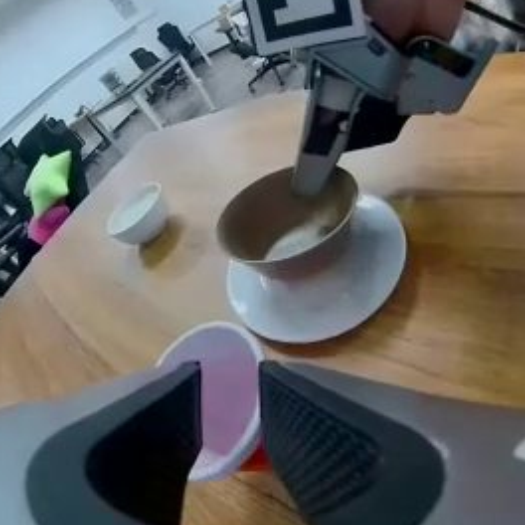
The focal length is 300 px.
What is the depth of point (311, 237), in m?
0.260
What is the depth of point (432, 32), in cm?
15.3
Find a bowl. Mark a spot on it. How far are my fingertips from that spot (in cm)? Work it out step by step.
Where the fingertips would meet: at (254, 359), depth ~ 11.0 cm
Bowl: at (146, 221), depth ~ 39.4 cm
Forward = object depth - fingertip depth = 39.4 - 11.0 = 28.4 cm
Right of the fingertips ~ -12.6 cm
Down from the fingertips ~ -5.4 cm
Total distance = sqrt(forward**2 + right**2 + down**2) = sqrt(28.4**2 + (-12.6)**2 + (-5.4)**2) = 31.5 cm
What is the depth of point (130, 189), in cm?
64.1
